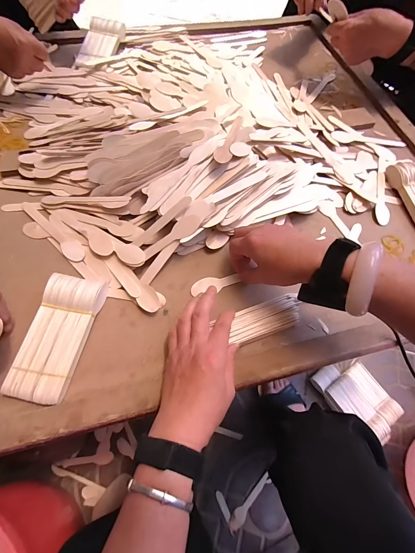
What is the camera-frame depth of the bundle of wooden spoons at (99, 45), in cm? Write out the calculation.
Edge pixels: (111, 19), (93, 65)
True span across the view ≈ 11.5 cm
Span in pixels = sqrt((111 - 93)^2 + (65 - 19)^2) = 49 px
Focal length ≈ 280 px
Distance from the camera = focal length * true span / span in pixels = 280 * 11.5 / 49 = 65.7 cm
